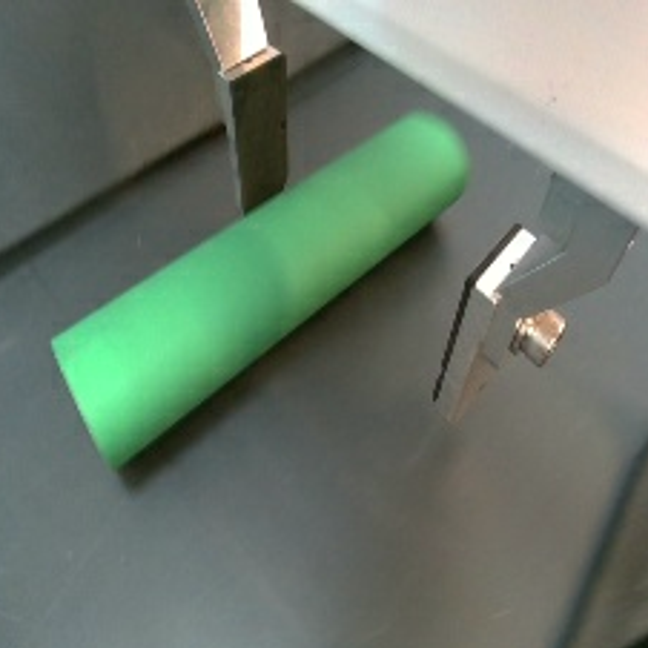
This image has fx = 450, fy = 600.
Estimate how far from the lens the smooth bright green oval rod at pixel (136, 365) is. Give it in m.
Roughly 0.123 metres.
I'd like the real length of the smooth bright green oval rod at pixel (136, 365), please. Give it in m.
Best guess, 0.150 metres.
